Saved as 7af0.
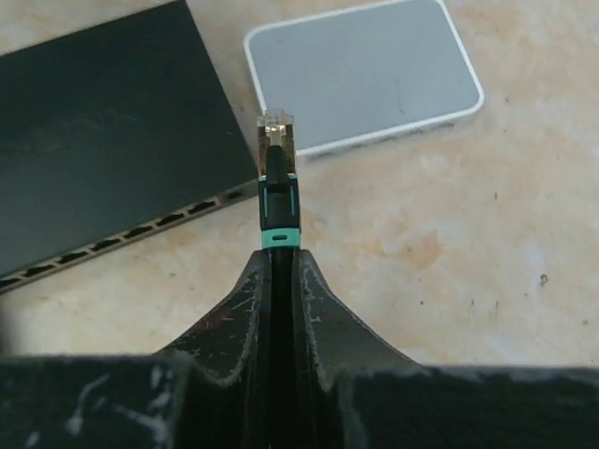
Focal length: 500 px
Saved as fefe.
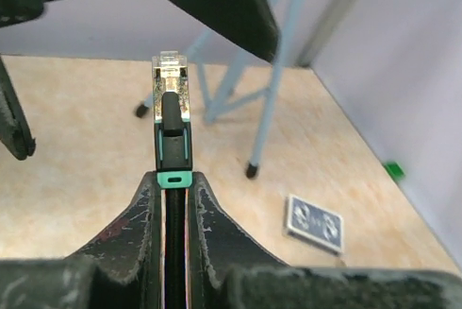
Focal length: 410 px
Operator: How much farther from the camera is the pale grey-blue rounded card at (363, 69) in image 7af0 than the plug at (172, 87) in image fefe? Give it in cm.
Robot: 10.4 centimetres
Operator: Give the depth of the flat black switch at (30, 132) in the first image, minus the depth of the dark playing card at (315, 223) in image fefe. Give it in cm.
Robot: -38.7 centimetres
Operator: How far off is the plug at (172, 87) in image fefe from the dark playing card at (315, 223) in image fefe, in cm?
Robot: About 53.0 centimetres
